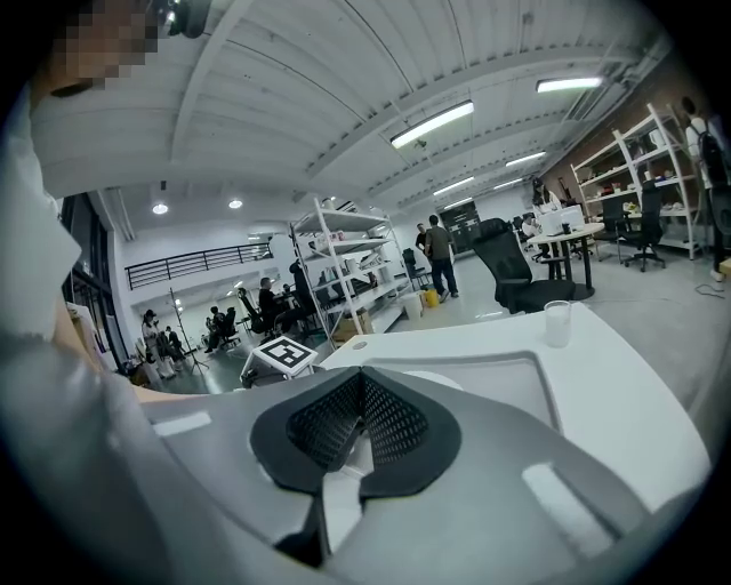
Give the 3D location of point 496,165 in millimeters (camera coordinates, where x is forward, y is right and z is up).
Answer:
(2634, 2709, 2586)

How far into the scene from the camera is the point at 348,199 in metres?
2.844

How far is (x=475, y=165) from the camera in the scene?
8.894ft

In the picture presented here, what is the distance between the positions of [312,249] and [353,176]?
1730mm

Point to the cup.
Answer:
(556, 321)

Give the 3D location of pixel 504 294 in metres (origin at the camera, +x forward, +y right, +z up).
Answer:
(1.007, 0.950, -0.038)

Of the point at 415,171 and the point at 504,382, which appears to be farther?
the point at 415,171

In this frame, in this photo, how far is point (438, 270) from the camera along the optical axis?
2583 millimetres

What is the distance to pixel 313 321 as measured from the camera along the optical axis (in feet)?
7.479

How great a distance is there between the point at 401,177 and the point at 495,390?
11.202 feet

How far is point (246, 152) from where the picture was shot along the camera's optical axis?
1.299 m

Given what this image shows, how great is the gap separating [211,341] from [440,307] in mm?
4564

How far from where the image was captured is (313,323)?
2285 mm

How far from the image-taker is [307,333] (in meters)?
2.264

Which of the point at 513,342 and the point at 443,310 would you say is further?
the point at 443,310

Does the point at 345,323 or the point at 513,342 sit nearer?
the point at 513,342

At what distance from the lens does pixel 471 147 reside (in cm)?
199.8

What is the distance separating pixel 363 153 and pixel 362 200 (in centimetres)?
110.6
